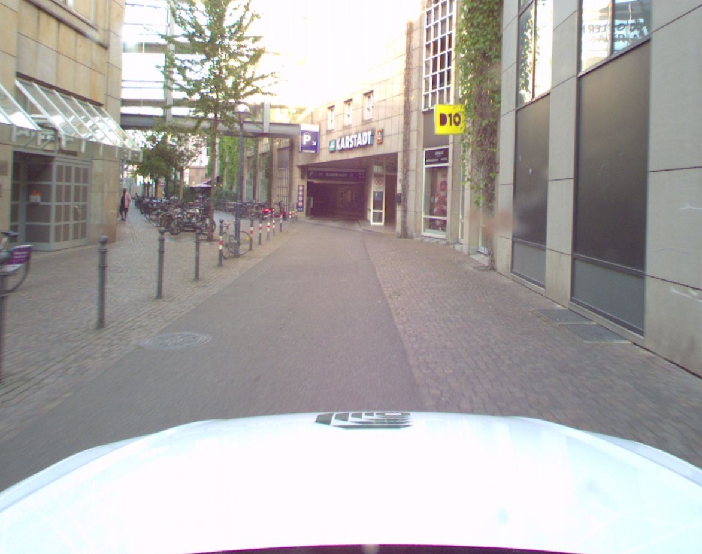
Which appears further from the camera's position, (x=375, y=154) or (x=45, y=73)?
(x=375, y=154)

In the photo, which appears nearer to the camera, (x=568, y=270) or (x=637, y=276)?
(x=637, y=276)

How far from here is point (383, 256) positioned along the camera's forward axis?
576 inches

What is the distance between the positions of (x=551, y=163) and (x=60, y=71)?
11.5 metres

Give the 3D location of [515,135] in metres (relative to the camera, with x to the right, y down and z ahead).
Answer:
(3.05, -2.59, 10.49)

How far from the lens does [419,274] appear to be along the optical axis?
11335 mm

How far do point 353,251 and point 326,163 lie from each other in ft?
53.6

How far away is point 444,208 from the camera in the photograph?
1981 cm

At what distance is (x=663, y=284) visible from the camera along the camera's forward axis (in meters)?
5.43

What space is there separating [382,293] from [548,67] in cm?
422

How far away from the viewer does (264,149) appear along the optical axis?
144 feet

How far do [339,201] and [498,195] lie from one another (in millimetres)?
31428

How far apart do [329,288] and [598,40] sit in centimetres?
542

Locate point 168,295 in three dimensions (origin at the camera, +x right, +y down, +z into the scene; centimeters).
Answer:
(-291, 26, 941)

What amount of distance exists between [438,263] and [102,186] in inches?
377

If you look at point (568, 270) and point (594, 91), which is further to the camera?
point (568, 270)

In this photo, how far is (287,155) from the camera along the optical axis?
3792 centimetres

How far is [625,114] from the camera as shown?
614 cm

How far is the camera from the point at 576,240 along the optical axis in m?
7.68

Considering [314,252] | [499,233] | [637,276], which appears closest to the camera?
[637,276]

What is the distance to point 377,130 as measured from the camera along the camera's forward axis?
23553 millimetres

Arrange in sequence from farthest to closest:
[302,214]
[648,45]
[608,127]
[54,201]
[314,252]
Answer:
[302,214] > [314,252] > [54,201] > [608,127] > [648,45]

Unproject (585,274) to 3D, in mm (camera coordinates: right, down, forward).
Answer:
(2942, -45, 7334)
